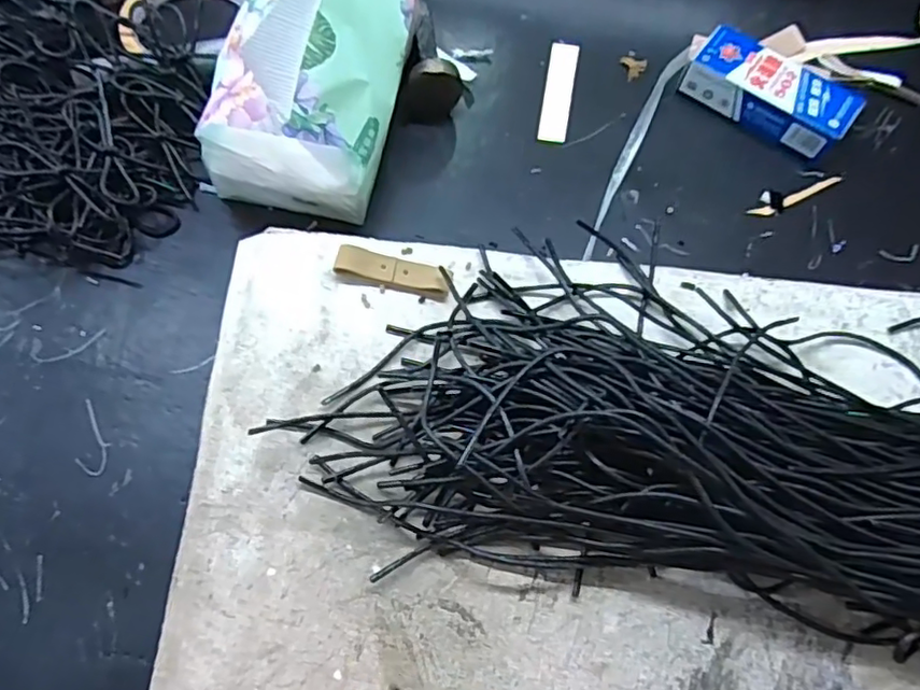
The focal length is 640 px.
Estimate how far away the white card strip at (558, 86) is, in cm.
42.6
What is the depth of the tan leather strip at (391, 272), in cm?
33.4
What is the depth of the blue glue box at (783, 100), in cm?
41.2
